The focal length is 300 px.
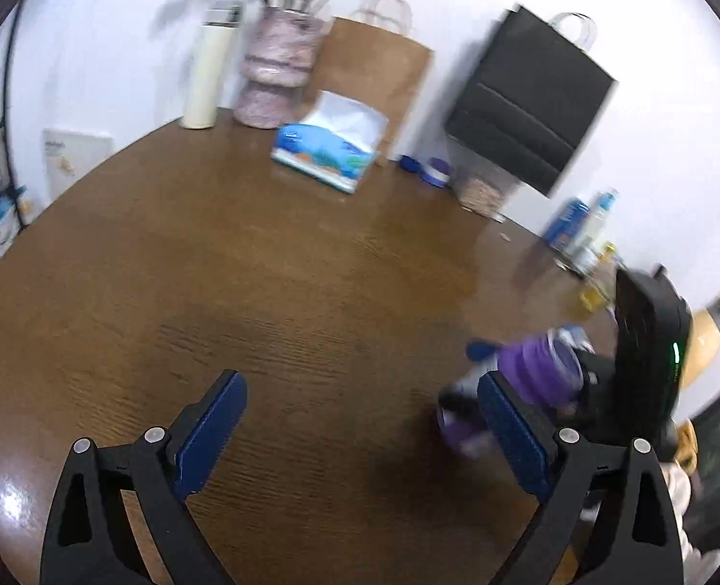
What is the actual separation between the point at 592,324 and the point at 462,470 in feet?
1.738

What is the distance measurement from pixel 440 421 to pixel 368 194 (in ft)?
1.145

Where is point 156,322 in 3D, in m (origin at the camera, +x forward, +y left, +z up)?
(0.180, 0.148, -0.022)

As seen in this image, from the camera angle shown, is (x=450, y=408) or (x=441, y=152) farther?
(x=441, y=152)

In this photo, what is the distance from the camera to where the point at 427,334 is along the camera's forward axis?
282mm

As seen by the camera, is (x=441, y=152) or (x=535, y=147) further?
(x=441, y=152)

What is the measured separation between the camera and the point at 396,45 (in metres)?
0.399

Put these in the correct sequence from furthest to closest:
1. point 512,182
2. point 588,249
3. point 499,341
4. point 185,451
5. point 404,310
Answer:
point 588,249 → point 512,182 → point 499,341 → point 404,310 → point 185,451

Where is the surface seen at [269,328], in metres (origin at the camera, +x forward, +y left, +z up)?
(0.219, 0.068, -0.028)

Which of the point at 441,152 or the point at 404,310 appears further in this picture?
the point at 441,152

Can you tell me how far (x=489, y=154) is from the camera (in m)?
0.473

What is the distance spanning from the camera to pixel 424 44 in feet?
1.399

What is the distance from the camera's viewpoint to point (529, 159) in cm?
46.0

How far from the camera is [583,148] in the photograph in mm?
530

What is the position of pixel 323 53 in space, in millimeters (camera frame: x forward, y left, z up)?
(422, 69, 444)

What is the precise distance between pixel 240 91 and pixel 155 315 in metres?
0.482

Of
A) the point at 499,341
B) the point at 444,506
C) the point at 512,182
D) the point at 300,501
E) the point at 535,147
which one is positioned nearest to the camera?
the point at 300,501

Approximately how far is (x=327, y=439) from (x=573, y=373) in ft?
0.523

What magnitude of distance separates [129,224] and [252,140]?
11.24 inches

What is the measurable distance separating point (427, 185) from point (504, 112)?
9.00 inches

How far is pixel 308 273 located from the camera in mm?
275

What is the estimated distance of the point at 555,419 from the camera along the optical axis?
134 mm

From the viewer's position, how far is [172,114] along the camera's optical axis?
1.699ft
